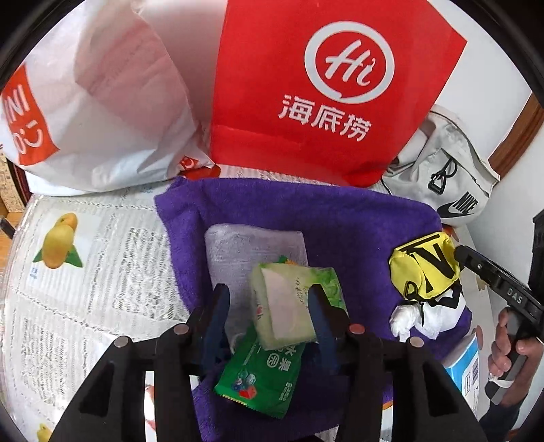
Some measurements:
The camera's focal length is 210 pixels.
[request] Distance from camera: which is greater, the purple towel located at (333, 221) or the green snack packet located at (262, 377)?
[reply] the purple towel
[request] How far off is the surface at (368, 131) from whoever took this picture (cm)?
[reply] roughly 18.4 centimetres
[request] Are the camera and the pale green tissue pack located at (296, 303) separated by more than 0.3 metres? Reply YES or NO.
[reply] NO
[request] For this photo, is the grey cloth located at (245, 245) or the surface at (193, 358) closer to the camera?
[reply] the surface at (193, 358)
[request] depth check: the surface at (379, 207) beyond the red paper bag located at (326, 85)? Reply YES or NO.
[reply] YES
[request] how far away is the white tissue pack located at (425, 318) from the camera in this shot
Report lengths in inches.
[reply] roughly 6.7 inches
